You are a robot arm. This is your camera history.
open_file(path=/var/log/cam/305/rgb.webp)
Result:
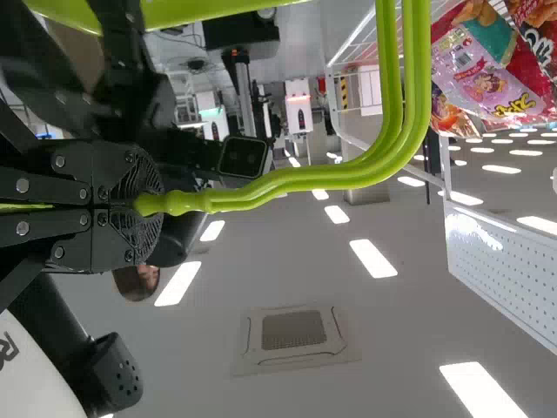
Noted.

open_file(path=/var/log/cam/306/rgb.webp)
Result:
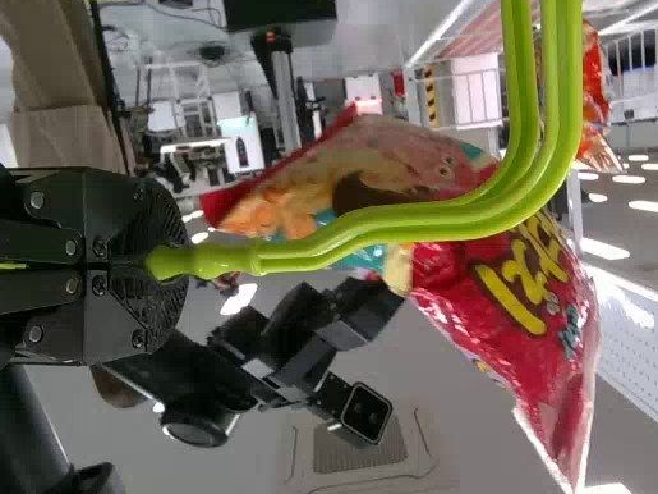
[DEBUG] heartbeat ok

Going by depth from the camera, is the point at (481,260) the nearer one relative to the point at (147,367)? Yep.
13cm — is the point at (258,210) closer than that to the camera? Nope.
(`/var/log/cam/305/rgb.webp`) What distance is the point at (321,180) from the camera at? 17.3cm.
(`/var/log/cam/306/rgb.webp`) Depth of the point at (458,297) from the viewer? 23.4cm.
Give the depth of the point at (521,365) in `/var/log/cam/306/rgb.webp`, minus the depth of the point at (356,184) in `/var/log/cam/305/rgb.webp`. 6.1cm.
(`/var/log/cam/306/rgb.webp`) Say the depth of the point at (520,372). 22.9cm.
